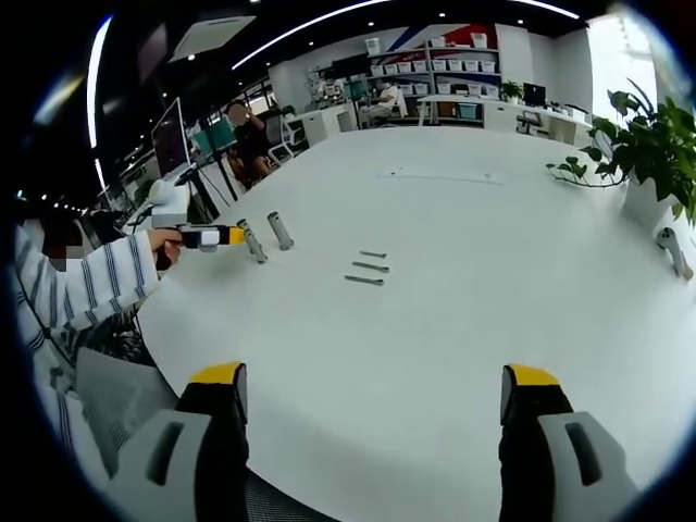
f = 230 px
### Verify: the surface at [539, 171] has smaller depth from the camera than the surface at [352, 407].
No.

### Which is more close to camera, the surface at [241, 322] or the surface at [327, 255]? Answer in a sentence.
Depth-wise, of the surface at [241, 322] and the surface at [327, 255], the nearer is the surface at [241, 322].

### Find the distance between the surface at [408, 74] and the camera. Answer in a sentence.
The surface at [408, 74] is at a depth of 3531 mm.

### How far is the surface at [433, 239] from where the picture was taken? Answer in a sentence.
In this image, the depth of the surface at [433, 239] is roughly 318 mm.

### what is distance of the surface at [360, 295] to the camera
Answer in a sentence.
In this image, the depth of the surface at [360, 295] is roughly 272 mm.

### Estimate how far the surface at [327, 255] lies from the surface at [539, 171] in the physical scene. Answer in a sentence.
The segment joining the surface at [539, 171] and the surface at [327, 255] has a length of 571 mm.

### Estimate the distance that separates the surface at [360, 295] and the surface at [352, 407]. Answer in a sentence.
In the real scene, the surface at [360, 295] and the surface at [352, 407] are separated by 131 mm, point to point.

